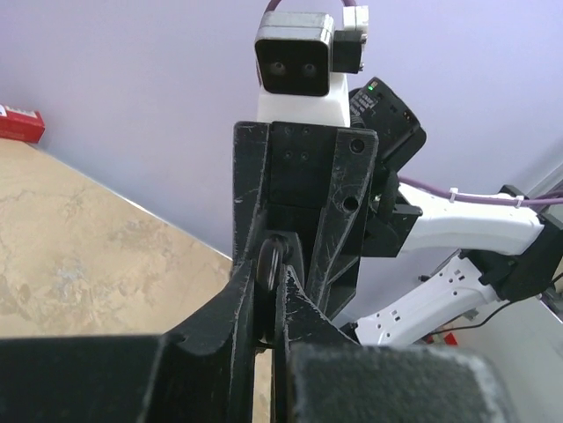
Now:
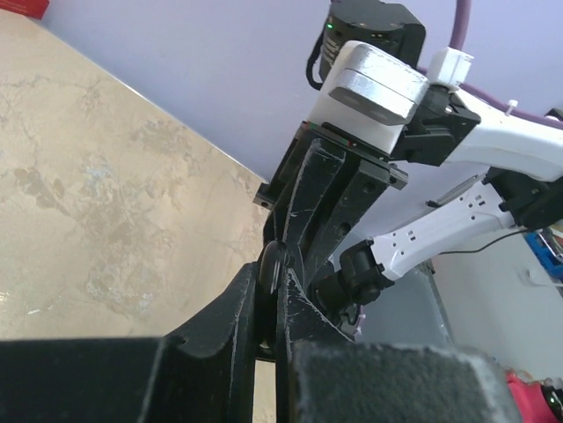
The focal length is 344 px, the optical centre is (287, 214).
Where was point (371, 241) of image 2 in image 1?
[355, 324]
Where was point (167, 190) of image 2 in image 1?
[141, 287]
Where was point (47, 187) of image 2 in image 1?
[12, 292]
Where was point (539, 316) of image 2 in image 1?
out of view
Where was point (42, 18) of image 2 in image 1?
[39, 142]
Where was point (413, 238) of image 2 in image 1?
[397, 318]
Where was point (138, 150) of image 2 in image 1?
[115, 249]
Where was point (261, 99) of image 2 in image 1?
hidden
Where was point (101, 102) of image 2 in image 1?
[83, 208]
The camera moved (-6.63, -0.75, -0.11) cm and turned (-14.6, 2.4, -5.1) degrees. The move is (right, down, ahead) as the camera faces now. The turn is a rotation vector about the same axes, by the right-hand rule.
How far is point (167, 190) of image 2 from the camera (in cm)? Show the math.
In image 1: (141, 287)
Lens distortion: small
Corrected for the turn = (141, 287) rotated by (14.6, -2.4, 5.1) degrees = (124, 185)
Shift in x = 124 - 167 = -43 px
Pixels from centre = 124 - 287 = -163 px
Depth = (focal length · move right - pixels from centre · move ahead) / shift = (344 · (-6.63) - (-163) · (-0.11)) / (-43) = (-2280.72 - 17.93) / (-43) = -2298.65 / (-43) = 53.5 cm
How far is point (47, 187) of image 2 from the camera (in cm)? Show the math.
In image 1: (12, 292)
Lens distortion: small
Corrected for the turn = (12, 292) rotated by (14.6, -2.4, 5.1) degrees = (-10, 179)
Shift in x = -10 - 47 = -57 px
Pixels from centre = -10 - 287 = -297 px
Depth = (focal length · move right - pixels from centre · move ahead) / shift = (344 · (-6.63) - (-297) · (-0.11)) / (-57) = (-2280.72 - 32.67) / (-57) = -2313.39 / (-57) = 40.6 cm
